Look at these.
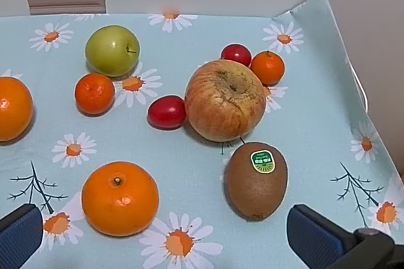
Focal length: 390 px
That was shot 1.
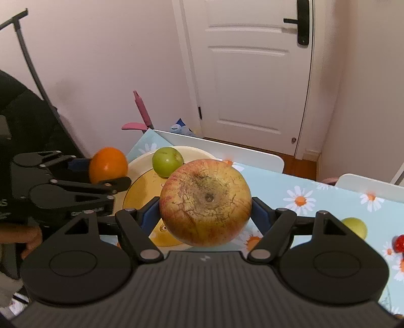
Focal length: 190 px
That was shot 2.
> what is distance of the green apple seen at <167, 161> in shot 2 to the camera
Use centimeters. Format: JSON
{"estimate_cm": 30.2}
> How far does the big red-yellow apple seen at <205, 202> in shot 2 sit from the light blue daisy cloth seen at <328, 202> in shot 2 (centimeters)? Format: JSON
{"estimate_cm": 25.1}
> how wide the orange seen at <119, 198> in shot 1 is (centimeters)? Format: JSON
{"estimate_cm": 5.7}
